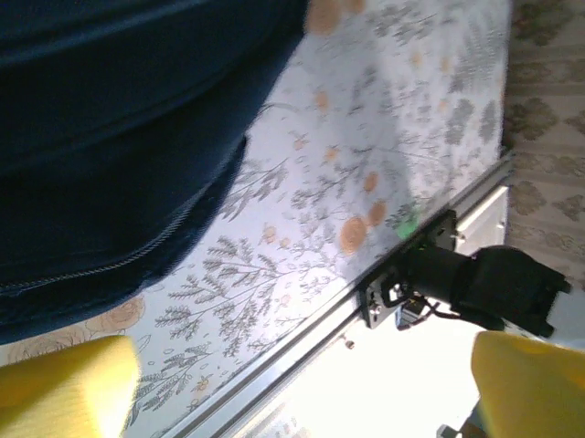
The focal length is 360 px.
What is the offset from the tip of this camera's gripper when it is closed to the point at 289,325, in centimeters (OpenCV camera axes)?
(-0.8, 6.4, 23.8)

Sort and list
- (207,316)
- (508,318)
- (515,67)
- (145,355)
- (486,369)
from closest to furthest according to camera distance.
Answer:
(486,369)
(145,355)
(207,316)
(508,318)
(515,67)

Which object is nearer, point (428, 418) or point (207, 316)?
point (207, 316)

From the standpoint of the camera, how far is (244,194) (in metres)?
0.263

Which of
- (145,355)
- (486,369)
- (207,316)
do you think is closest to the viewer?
(486,369)

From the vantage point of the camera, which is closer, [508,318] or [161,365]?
[161,365]

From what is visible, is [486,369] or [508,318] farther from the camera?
[508,318]

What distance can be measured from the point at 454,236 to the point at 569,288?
0.178 meters

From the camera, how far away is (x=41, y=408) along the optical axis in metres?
0.061

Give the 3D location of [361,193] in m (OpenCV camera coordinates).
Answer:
(0.065, -0.025, 0.353)

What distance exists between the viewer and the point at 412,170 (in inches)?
15.89

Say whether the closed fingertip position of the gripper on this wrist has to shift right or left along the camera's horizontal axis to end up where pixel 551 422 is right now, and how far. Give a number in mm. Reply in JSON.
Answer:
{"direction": "right", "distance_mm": 45}

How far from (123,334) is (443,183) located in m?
0.402

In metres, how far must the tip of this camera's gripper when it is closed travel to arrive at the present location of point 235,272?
0.187

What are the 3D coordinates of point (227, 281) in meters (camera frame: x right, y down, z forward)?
(-0.052, 0.047, 0.272)

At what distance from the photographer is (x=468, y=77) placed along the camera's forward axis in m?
0.436

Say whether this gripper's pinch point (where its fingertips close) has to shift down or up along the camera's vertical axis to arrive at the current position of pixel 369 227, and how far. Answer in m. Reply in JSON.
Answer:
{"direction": "up", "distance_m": 0.026}

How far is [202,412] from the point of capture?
11.32 inches

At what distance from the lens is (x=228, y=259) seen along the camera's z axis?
0.877 ft

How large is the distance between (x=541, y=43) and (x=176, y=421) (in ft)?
2.120

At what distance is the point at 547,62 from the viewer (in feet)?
1.671

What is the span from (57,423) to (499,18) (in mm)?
576

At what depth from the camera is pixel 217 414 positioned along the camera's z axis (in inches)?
11.76

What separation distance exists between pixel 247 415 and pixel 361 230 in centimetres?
20.7

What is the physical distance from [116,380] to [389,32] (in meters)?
0.343

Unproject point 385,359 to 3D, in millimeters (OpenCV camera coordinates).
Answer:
(120, 187, 475)

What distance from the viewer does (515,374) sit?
7.4 cm
